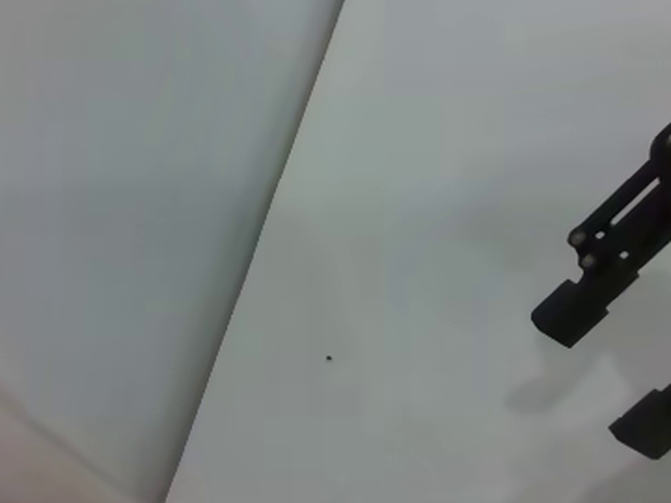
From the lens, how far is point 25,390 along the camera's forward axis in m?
0.414

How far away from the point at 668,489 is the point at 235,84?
0.905ft

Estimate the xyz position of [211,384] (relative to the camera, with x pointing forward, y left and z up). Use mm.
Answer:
(505, 55, -60)

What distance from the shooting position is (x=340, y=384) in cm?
47.9

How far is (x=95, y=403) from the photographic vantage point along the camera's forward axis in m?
0.451

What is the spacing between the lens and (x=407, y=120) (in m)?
0.561

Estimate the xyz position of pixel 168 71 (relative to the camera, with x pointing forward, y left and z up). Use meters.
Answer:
(0.503, 0.074, 0.080)

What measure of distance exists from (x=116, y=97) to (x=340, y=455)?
6.84 inches

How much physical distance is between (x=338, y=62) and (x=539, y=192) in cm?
15.5

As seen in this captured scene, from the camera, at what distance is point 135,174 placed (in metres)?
0.479

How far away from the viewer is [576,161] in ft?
1.659

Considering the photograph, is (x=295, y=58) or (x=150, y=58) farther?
(x=295, y=58)

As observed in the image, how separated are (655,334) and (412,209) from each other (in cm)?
13.0

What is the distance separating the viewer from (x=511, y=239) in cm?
49.2

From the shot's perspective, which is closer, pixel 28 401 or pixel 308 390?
pixel 28 401

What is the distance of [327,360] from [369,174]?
0.344 feet

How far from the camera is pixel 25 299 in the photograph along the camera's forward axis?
0.415 m

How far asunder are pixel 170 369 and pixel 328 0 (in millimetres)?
248

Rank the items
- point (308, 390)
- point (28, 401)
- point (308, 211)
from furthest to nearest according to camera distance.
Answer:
point (308, 211) > point (308, 390) > point (28, 401)

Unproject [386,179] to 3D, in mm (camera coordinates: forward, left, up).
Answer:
(541, -24, 34)

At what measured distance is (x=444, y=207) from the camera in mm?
517

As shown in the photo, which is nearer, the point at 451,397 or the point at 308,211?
the point at 451,397

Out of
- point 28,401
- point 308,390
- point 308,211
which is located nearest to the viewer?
point 28,401
